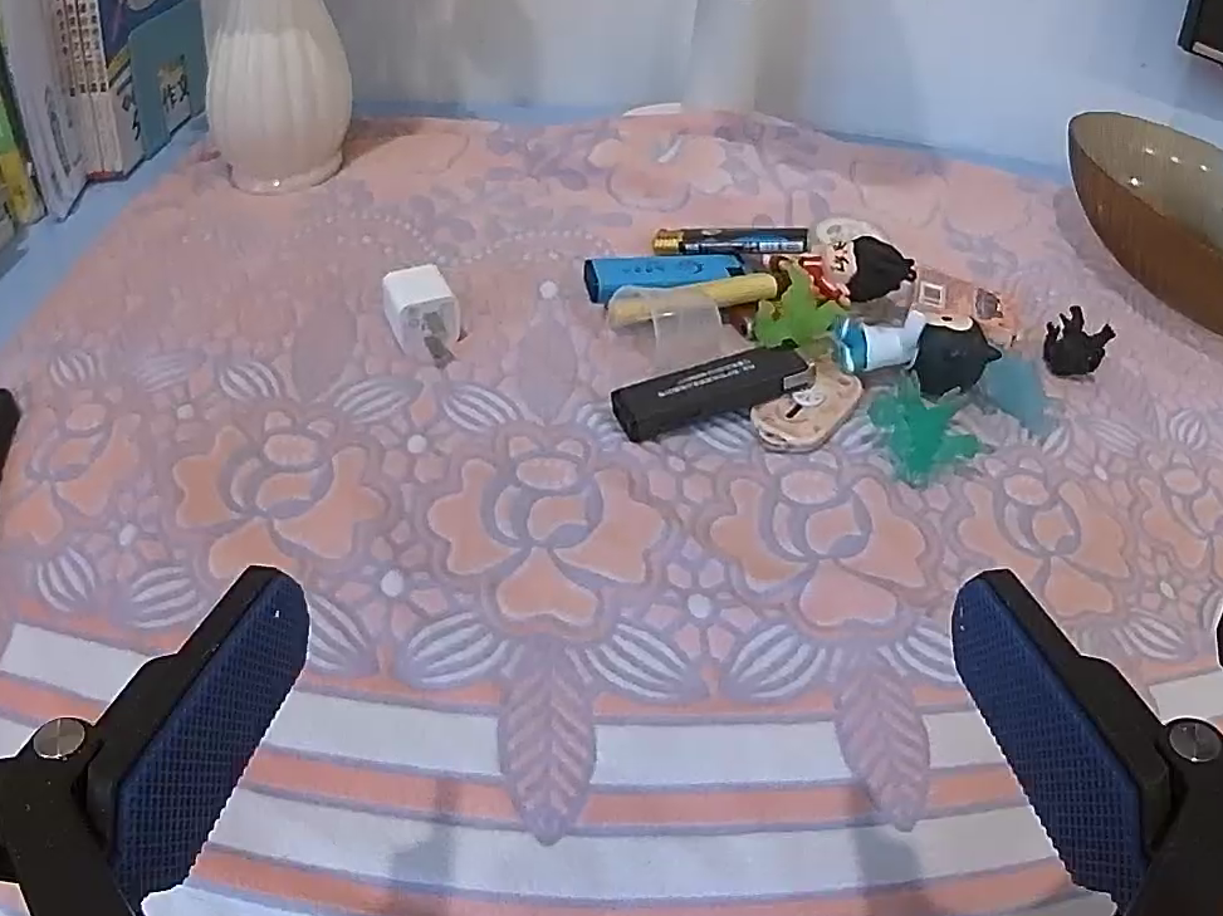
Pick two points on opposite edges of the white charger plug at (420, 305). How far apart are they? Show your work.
Actual size ~ 4.2 cm
Opposite edges: (413, 266), (431, 360)
Size in pixels = sqrt((431 - 413)**2 + (360 - 266)**2) = 96 px
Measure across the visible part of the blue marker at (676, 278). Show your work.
Actual size ~ 7.0 cm
Opposite edges: (583, 281), (728, 277)
Size in pixels = sqrt((728 - 583)**2 + (281 - 277)**2) = 145 px
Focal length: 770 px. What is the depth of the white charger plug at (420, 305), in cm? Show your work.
Distance from the camera = focal length * actual size / size in pixels = 770 * 4.2 / 96 = 33.7 cm
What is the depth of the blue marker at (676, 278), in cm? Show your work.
Distance from the camera = focal length * actual size / size in pixels = 770 * 7.0 / 145 = 37.2 cm
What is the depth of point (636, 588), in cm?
24.3
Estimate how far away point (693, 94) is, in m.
0.51
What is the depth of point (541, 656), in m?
0.22
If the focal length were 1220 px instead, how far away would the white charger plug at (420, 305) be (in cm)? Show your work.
Distance from the camera = focal length * actual size / size in pixels = 1220 * 4.2 / 96 = 53.4 cm
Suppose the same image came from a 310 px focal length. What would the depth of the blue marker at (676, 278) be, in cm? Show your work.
Distance from the camera = focal length * actual size / size in pixels = 310 * 7.0 / 145 = 15.0 cm
